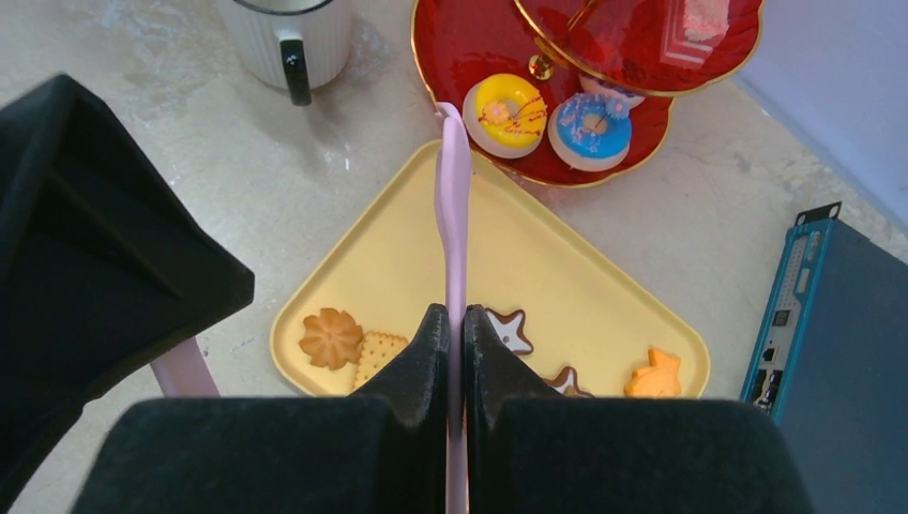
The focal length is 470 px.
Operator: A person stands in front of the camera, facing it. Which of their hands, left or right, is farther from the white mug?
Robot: left
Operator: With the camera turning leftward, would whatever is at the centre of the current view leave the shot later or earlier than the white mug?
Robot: earlier
